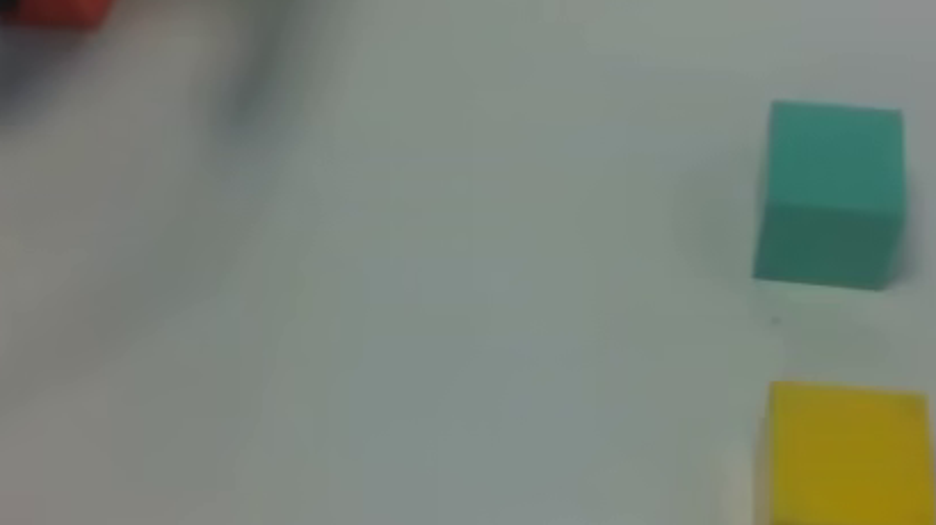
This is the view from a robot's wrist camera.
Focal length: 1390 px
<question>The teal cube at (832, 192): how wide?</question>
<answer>I'd say 4.0 cm.</answer>
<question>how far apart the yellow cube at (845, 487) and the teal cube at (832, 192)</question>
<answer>About 9.5 cm apart.</answer>
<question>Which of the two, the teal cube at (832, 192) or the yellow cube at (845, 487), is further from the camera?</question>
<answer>Probably the teal cube.</answer>
